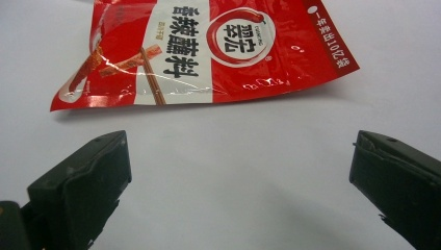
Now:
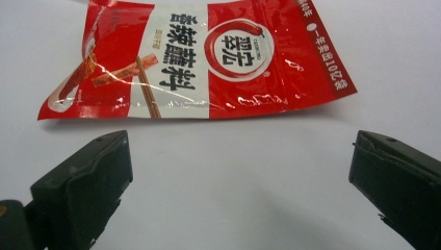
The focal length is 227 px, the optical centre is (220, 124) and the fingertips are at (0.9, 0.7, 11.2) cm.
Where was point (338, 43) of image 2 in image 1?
[340, 25]
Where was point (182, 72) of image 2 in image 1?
[185, 60]
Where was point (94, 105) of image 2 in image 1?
[102, 95]
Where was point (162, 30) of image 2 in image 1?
[165, 22]
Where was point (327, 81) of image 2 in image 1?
[328, 61]
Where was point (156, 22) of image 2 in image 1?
[159, 15]
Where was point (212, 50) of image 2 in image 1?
[214, 39]
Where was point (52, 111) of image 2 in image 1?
[63, 103]
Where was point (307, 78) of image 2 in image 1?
[308, 59]
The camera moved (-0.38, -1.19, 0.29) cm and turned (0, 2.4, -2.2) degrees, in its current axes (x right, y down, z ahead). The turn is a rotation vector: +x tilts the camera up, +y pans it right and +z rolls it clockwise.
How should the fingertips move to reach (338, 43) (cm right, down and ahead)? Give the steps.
Same point in image 1: (340, 25)
Lens distortion: small
Without the rotation = (340, 25) rotated by (0, -2.4, 2.2) degrees = (332, 31)
Parallax in y = 31 - 43 = -12 px
Pixels from centre = 31 - 124 = -93 px
Depth = (focal length * move down - pixels from centre * move ahead) / parallax = (227 * (-1.19) - (-93) * 0.29) / (-12) = (-270.13 - (-26.97)) / (-12) = -243.16 / (-12) = 20.3 cm
Right of the camera = (x - centre x) * depth / focal length = (338 - 220) * 20.3 / 227 = 10.6 cm
Down from the camera = (y - centre y) * depth / focal length = (43 - 124) * 20.3 / 227 = -7.2 cm
Offset = (right, down, depth) - fingertips = (10.6, -7.2, 20.3) - (0.9, 0.7, 11.2) = (9.7, -7.9, 9.1) cm
Would closing now pinch that exact spot? no
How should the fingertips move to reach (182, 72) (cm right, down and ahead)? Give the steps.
Same point in image 1: (185, 60)
Lens distortion: small
Without the rotation = (185, 60) rotated by (0, -2.4, 2.2) degrees = (178, 58)
Parallax in y = 58 - 72 = -14 px
Pixels from centre = 58 - 124 = -66 px
Depth = (focal length * move down - pixels from centre * move ahead) / parallax = (227 * (-1.19) - (-66) * 0.29) / (-14) = (-270.13 - (-19.14)) / (-14) = -250.99 / (-14) = 17.9 cm
Right of the camera = (x - centre x) * depth / focal length = (182 - 220) * 17.9 / 227 = -3.0 cm
Down from the camera = (y - centre y) * depth / focal length = (72 - 124) * 17.9 / 227 = -4.1 cm
Offset = (right, down, depth) - fingertips = (-3.0, -4.1, 17.9) - (0.9, 0.7, 11.2) = (-3.9, -4.8, 6.7) cm
Would closing now pinch that exact spot? no
